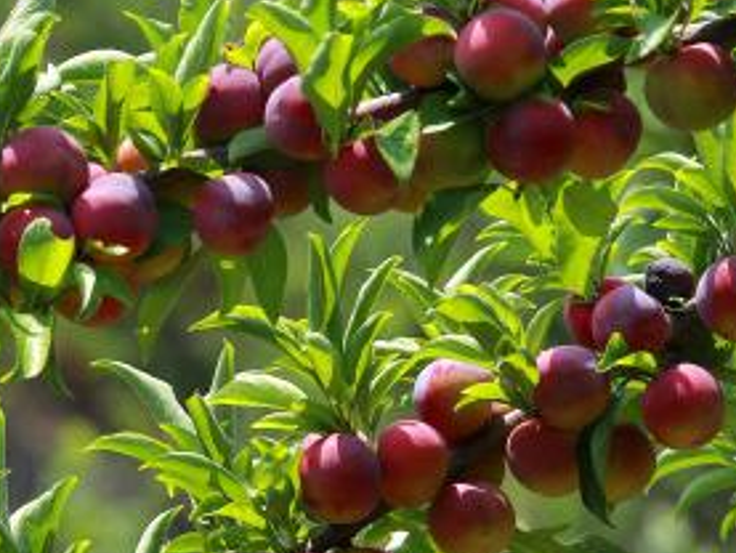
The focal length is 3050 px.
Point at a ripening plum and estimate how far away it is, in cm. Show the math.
Position in the image: (500, 54)
Edges: (453, 54), (546, 54)
Size in pixels = 546 - 453 = 93 px
True size ≈ 3.9 cm
Depth = focal length × true size / size in pixels = 3050 × 3.9 / 93 = 127.9 cm
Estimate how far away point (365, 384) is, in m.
1.44
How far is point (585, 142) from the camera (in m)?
1.32
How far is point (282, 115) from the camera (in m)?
1.31
